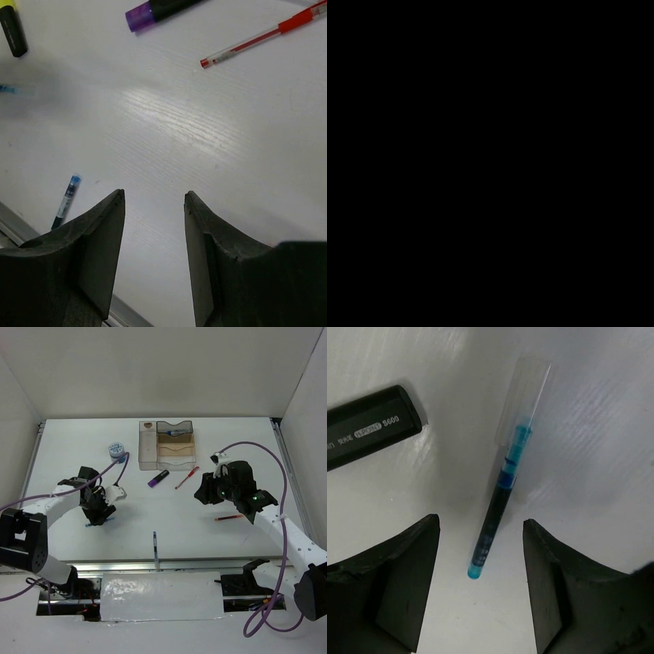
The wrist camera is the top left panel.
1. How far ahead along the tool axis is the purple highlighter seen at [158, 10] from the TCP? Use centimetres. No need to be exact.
24
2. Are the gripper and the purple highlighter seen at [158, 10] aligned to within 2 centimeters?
Yes
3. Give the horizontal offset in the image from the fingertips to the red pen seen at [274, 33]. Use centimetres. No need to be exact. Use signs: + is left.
-12
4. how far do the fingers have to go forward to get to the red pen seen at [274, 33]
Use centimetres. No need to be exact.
19
